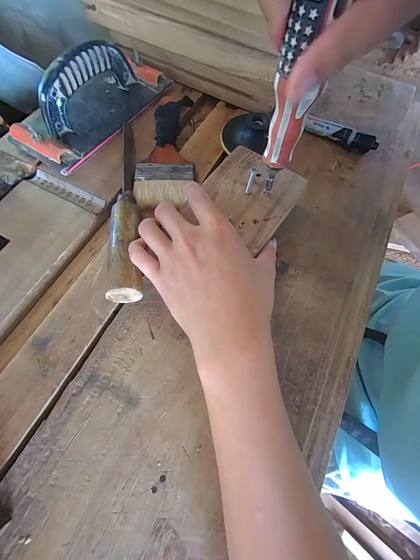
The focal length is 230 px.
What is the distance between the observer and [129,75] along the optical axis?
33.8 cm

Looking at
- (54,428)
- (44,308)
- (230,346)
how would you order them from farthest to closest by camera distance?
(44,308) > (54,428) > (230,346)

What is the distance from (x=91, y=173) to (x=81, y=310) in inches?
7.14

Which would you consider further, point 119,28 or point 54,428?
point 119,28

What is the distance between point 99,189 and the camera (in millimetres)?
287

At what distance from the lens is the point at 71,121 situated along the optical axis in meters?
0.308

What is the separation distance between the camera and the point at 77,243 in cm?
26.4

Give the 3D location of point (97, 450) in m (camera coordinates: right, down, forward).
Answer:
(-0.091, 0.138, 0.187)

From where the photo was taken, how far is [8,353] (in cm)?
23.0

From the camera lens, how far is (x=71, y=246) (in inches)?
10.15

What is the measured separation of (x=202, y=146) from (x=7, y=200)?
25.2cm

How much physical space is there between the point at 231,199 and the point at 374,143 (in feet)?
0.745

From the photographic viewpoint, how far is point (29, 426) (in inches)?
7.55

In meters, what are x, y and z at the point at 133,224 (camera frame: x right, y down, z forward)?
(-0.078, -0.056, 0.232)

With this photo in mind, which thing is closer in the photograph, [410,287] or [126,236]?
[126,236]

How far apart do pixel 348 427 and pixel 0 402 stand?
378 mm

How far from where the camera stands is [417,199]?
1422 mm

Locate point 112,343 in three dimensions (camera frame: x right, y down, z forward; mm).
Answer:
(-92, 60, 218)

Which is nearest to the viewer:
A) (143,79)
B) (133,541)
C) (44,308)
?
(133,541)

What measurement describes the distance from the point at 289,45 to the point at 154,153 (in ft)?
0.667

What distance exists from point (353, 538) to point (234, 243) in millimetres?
1248

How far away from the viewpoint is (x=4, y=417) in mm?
195

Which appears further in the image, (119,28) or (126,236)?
(119,28)
